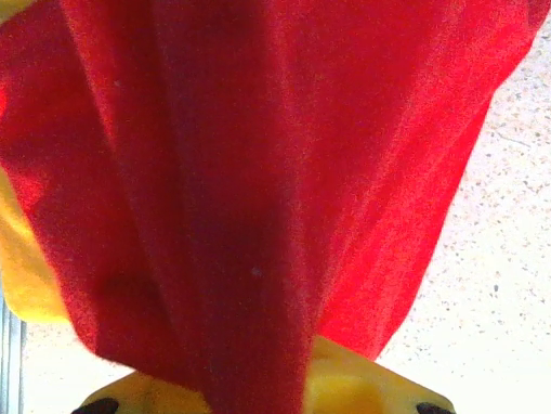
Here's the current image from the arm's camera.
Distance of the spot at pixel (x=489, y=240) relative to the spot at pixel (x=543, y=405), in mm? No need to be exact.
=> Straight line: 144 millimetres.
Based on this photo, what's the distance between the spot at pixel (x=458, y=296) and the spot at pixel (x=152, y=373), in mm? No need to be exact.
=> Looks like 321 millimetres.
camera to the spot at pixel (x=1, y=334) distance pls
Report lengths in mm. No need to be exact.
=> Estimated at 370 millimetres.
